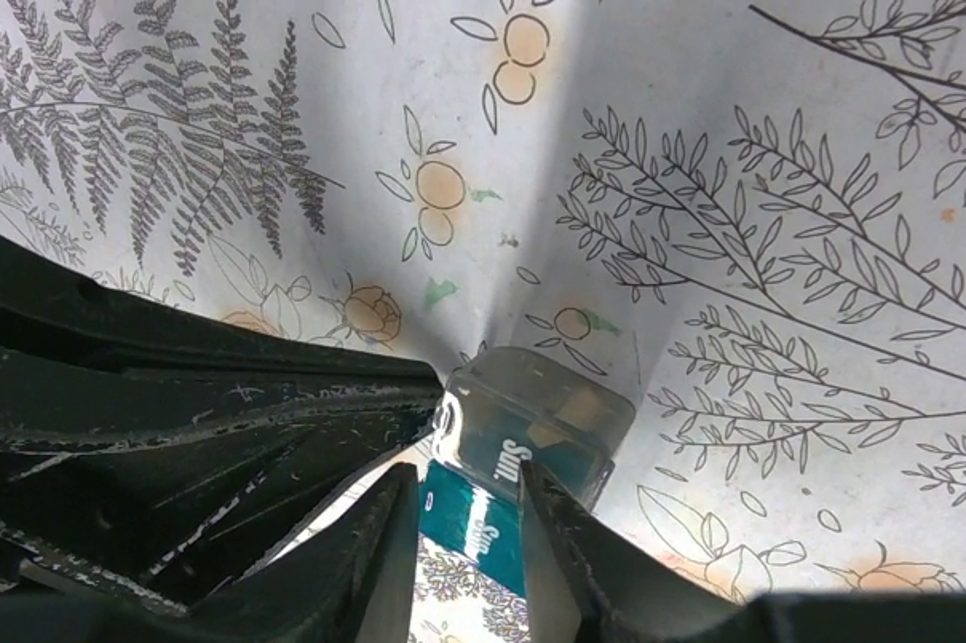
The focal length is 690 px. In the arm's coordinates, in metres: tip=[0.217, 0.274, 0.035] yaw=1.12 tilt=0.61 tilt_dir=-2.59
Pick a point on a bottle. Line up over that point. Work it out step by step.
Bottle: at (522, 410)
Spot straight below the gripper: (481, 461)
Offset right in the picture: about 0.008 m
Offset up in the picture: about 0.014 m
Picture right, in the arm's axes = (cos(yaw), sin(yaw)) = (cos(1.12), sin(1.12)) = (0.436, 0.900)
Picture up, in the arm's axes = (-sin(yaw), cos(yaw)) = (-0.900, 0.436)
Move = offset right * picture right + offset up * picture up = 0.008 * (0.436, 0.900) + 0.014 * (-0.900, 0.436) = (-0.009, 0.013) m
Goal = tip + move = (0.217, 0.274) + (-0.009, 0.013) = (0.208, 0.287) m
Length of the move = sqrt((-0.009)^2 + 0.013^2) = 0.016 m
Lined up to begin with (within 0.02 m)? 0.016 < 0.02, so yes
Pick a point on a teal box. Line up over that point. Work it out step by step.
Teal box: at (471, 522)
Spot straight below the gripper: (481, 461)
Offset right in the picture: about -0.002 m
Offset up in the picture: about -0.019 m
Picture right, in the arm's axes = (cos(yaw), sin(yaw)) = (cos(1.12), sin(1.12)) = (0.436, 0.900)
Picture up, in the arm's axes = (-sin(yaw), cos(yaw)) = (-0.900, 0.436)
Move = offset right * picture right + offset up * picture up = -0.002 * (0.436, 0.900) + (-0.019) * (-0.900, 0.436) = (0.016, -0.010) m
Goal = tip + move = (0.217, 0.274) + (0.016, -0.010) = (0.233, 0.264) m
Length of the move = sqrt(0.016^2 + (-0.010)^2) = 0.019 m
Lined up to begin with (within 0.02 m)? 0.019 < 0.02, so yes
